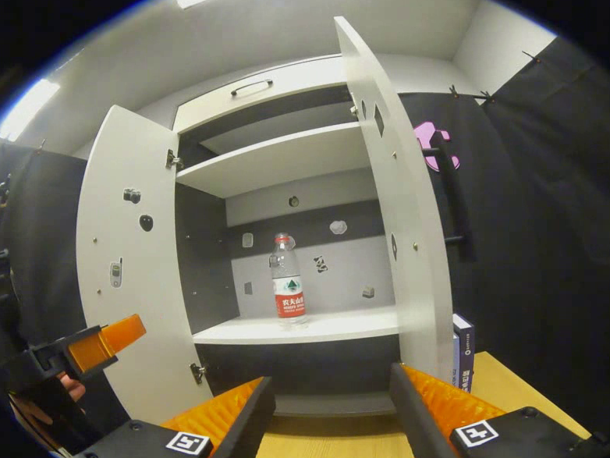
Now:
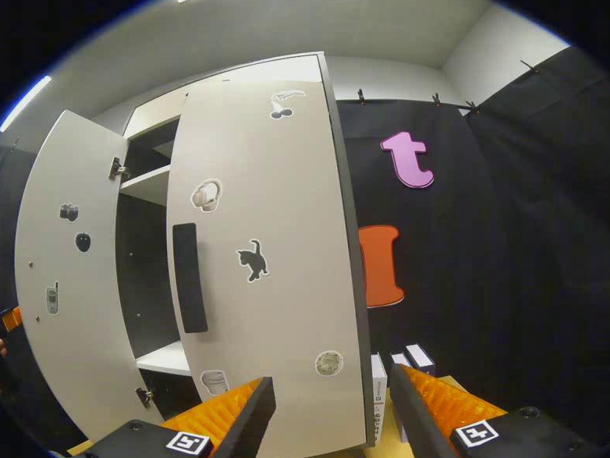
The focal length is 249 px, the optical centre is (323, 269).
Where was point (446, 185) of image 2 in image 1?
[472, 169]
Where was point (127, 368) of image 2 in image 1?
[183, 344]
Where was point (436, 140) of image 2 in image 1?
[457, 128]
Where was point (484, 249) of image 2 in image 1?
[511, 227]
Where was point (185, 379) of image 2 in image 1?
[238, 355]
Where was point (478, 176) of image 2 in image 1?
[500, 160]
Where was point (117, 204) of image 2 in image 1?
[174, 191]
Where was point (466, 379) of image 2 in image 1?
[503, 352]
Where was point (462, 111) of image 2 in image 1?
[479, 101]
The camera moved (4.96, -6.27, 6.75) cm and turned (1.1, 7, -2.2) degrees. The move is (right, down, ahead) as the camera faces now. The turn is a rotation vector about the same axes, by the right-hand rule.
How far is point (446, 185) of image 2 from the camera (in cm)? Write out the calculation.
In image 1: (472, 169)
Lens distortion: too large to triangulate
Depth by eye ≈ 86.3 cm
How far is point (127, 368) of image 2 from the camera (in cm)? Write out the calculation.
In image 1: (183, 344)
Lens distortion: too large to triangulate
Depth by eye ≈ 40.8 cm
